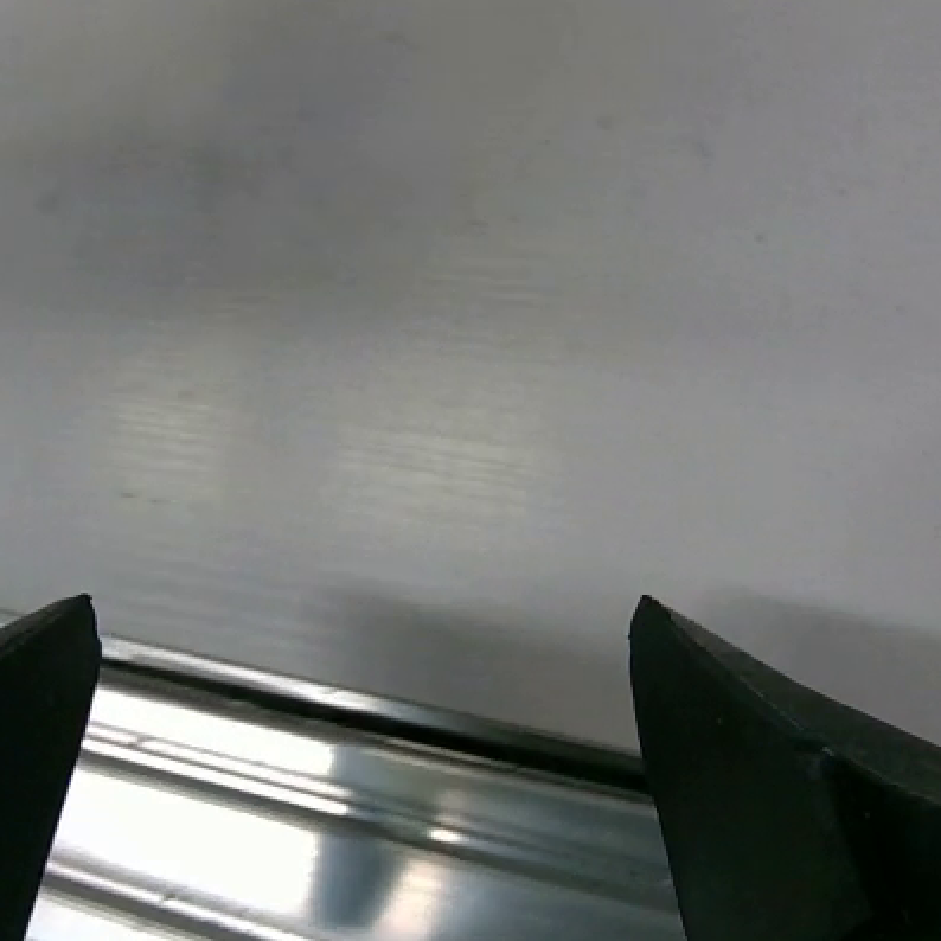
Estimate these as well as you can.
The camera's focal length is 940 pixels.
how far left-right is the metal rail seen at (328, 828) relative to the hand
Answer: left by 0.9cm
What's the range from the camera to the metal rail seen at (328, 828)?
Answer: 19.8cm
